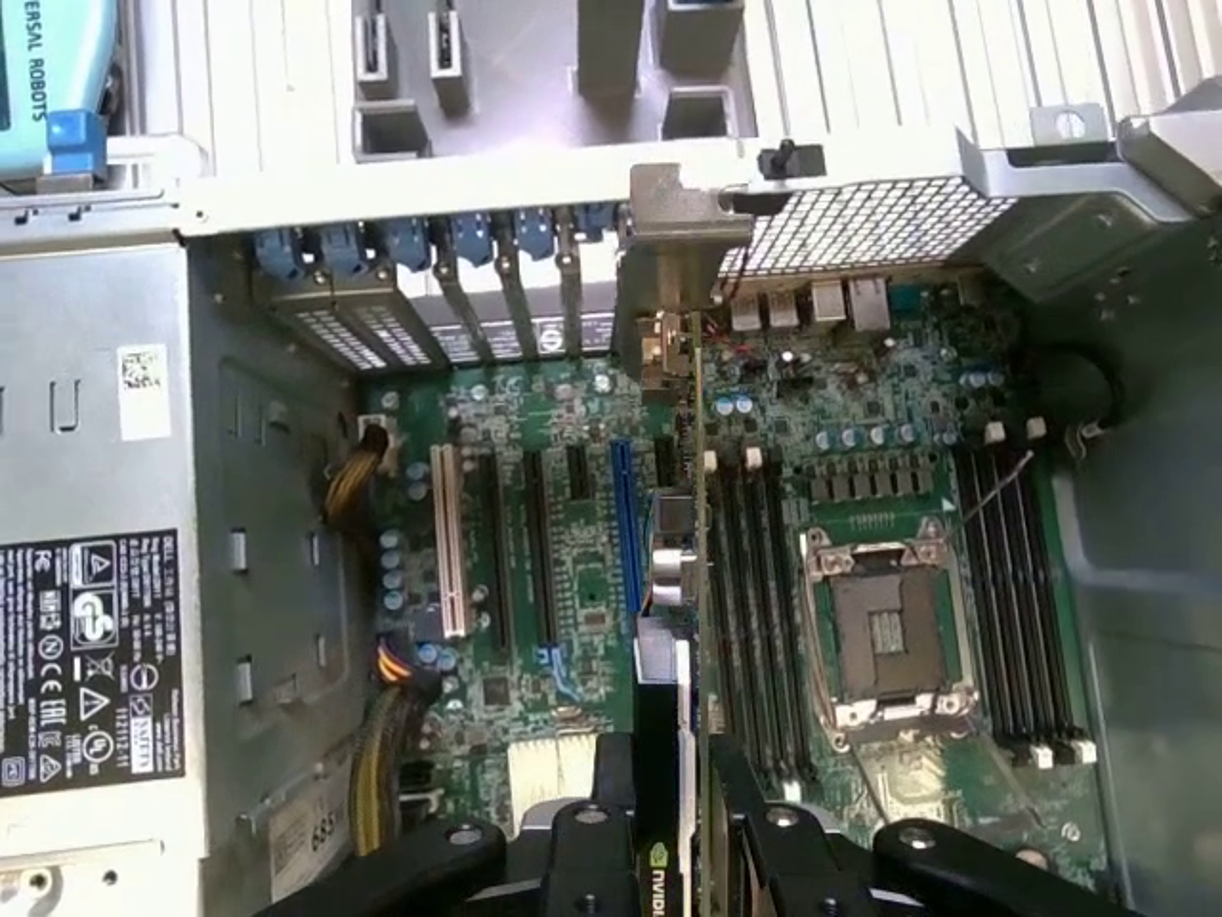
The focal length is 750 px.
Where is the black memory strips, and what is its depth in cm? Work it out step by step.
Position in the image: (747, 593)
Edges: (741, 455), (770, 779)
Size in the image = sqrt((770 - 741)^2 + (779 - 455)^2) = 325 px
Physical size: about 14.5 cm
Depth = focal length * physical size / size in the image = 750 * 14.5 / 325 = 33.5 cm
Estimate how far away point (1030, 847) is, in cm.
33.7
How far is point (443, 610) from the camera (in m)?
0.33
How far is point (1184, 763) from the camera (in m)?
0.29
